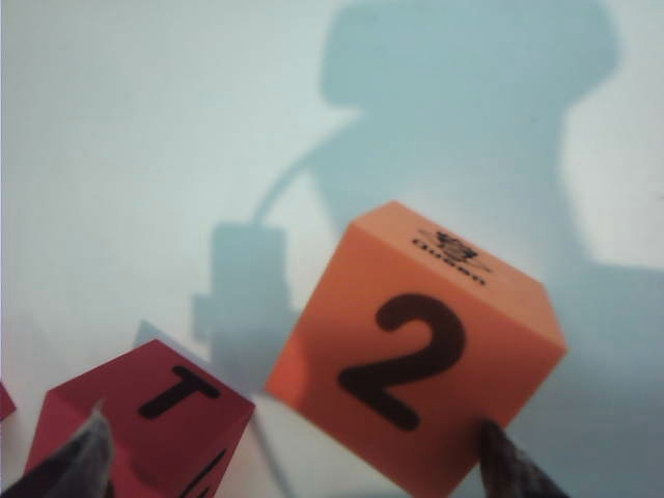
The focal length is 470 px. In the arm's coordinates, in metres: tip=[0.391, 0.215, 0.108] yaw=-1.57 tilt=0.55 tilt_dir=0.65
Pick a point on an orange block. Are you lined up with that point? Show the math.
Orange block: pixel (415, 352)
Where the gripper would land: (334, 389)
Offset right in the picture: about 0.020 m
Offset up in the picture: about 0.013 m
Picture right, in the arm's axes = (cos(yaw), sin(yaw)) = (cos(-1.57), sin(-1.57)) = (0.001, -1.000)
Picture up, in the arm's axes = (-sin(yaw), cos(yaw)) = (1.000, 0.001)
Move = offset right * picture right + offset up * picture up = 0.020 * (0.001, -1.000) + 0.013 * (1.000, 0.001) = (0.013, -0.020) m
New position = tip + move = (0.391, 0.215) + (0.013, -0.020) = (0.404, 0.195) m
Length of the move = sqrt(0.013^2 + (-0.020)^2) = 0.024 m
Lined up (within 0.02 m)? 0.024 >= 0.02, so no
